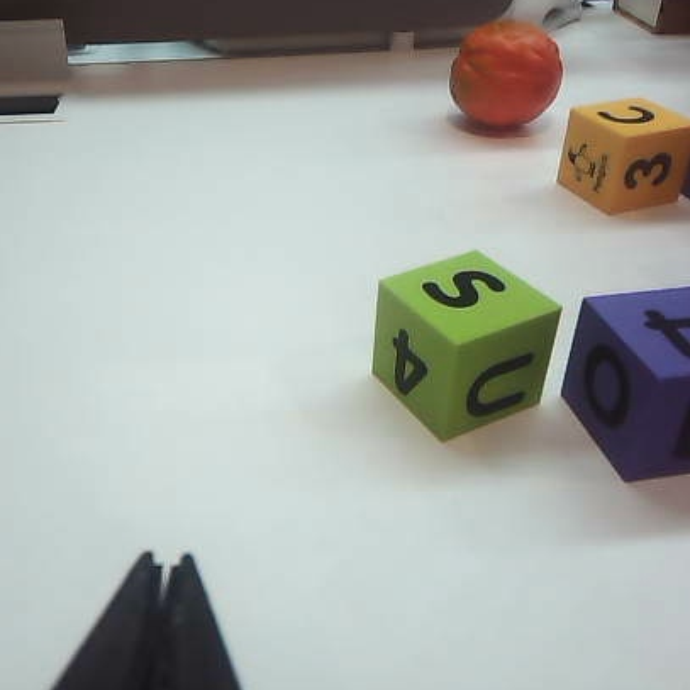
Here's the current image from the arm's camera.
The true width of the green block at (465, 331) is 8.0 cm.
The actual distance between the green block at (465, 331) and the purple block at (668, 372) is close to 6.7 cm.
